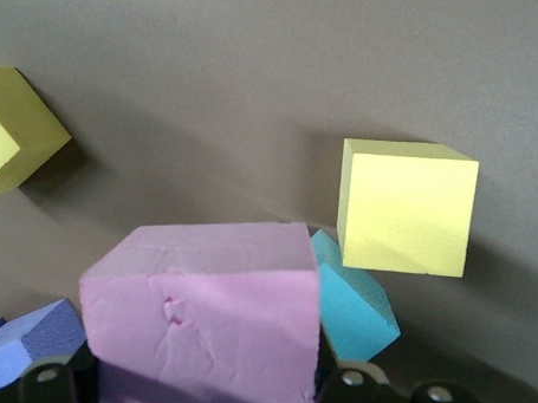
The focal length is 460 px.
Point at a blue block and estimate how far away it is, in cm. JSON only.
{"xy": [355, 306], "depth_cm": 24.6}
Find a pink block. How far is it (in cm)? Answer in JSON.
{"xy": [200, 325], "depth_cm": 11.4}
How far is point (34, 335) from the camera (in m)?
0.297
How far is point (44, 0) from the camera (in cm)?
30.0
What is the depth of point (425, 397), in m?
0.105
